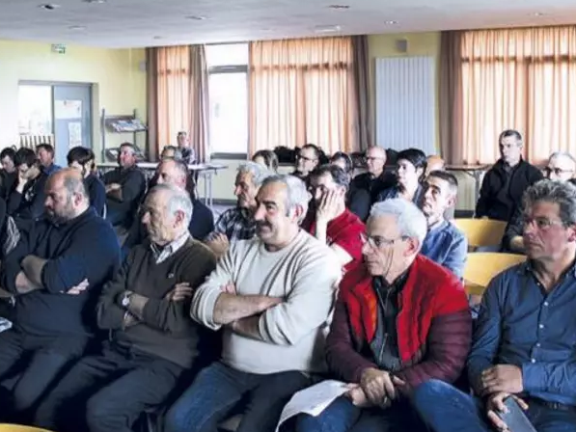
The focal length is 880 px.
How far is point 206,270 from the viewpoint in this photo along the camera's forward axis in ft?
12.3

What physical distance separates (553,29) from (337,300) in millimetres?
9824

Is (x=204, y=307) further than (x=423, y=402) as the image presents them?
Yes

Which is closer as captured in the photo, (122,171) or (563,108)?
(122,171)

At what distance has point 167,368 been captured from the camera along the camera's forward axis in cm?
364

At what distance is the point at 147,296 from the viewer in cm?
378

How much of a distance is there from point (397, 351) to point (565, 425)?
0.60 meters

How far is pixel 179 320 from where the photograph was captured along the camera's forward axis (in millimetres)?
3598

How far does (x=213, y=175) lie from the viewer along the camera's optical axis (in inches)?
588

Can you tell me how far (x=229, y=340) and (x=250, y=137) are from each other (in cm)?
1120

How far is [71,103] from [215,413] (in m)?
12.3

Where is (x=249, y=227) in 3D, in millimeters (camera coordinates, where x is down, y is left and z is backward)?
(63, 218, -4949)

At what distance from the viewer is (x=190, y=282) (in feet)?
12.2

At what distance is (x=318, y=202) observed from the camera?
4630 millimetres

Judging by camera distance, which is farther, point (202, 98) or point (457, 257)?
point (202, 98)

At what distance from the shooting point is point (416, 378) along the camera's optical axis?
298cm

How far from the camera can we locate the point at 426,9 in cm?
991

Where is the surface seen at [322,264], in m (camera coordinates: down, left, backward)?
(0.19, -0.13, -3.41)

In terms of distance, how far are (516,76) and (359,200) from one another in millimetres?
6702

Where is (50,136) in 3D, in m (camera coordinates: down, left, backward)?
(-1.32, 3.94, -14.50)

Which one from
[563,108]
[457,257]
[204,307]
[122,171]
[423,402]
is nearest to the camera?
[423,402]

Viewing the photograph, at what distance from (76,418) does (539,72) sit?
32.9 ft

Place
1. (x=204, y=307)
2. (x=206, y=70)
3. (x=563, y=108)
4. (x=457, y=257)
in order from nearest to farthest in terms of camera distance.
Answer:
(x=204, y=307)
(x=457, y=257)
(x=563, y=108)
(x=206, y=70)
